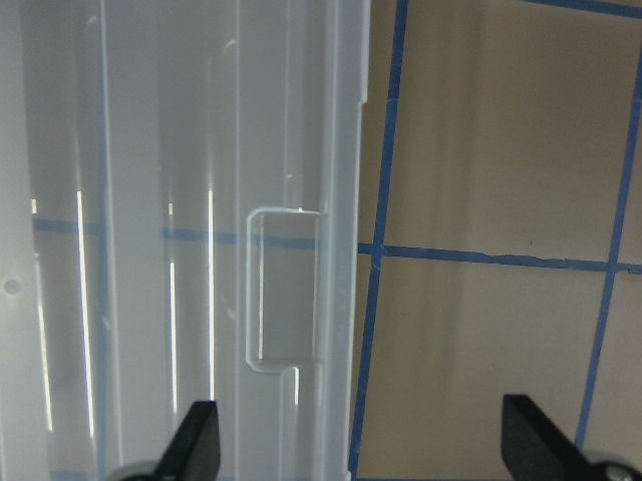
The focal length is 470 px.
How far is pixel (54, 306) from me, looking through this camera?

It's roughly 0.411 meters from the lens.

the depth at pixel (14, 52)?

It's about 0.375 meters away.

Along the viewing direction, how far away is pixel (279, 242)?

Estimated at 0.423 meters.

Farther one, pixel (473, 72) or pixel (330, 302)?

Pixel (473, 72).

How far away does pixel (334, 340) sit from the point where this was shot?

Maybe 0.234 meters.

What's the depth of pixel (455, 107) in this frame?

About 0.421 meters.

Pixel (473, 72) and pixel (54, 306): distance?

It's about 0.426 meters.

